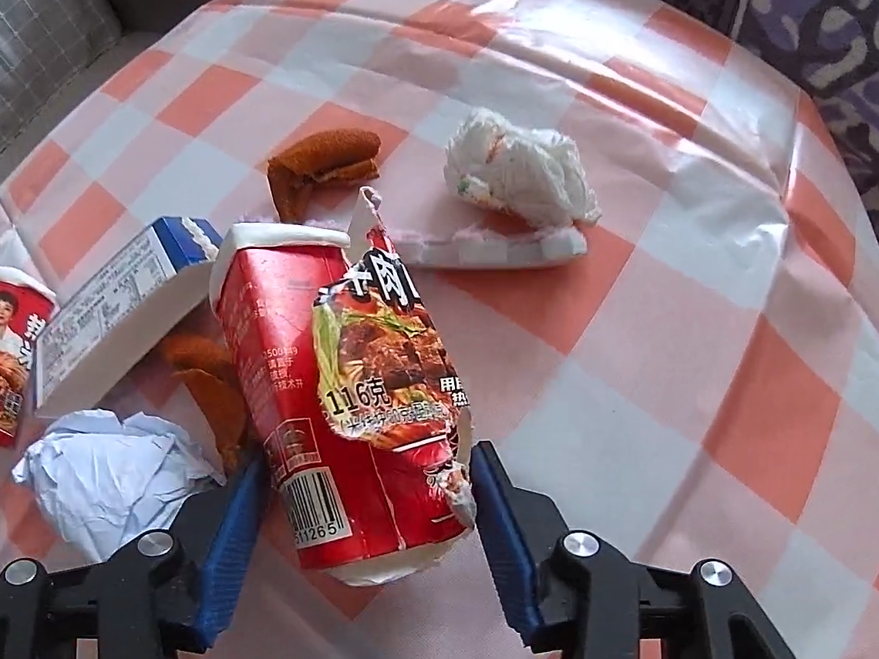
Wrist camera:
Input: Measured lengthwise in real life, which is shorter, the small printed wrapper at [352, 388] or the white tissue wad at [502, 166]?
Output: the white tissue wad
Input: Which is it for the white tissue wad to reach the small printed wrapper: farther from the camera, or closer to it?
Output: closer
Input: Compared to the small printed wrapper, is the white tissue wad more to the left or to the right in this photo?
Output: right
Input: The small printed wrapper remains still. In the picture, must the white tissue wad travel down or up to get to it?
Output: down
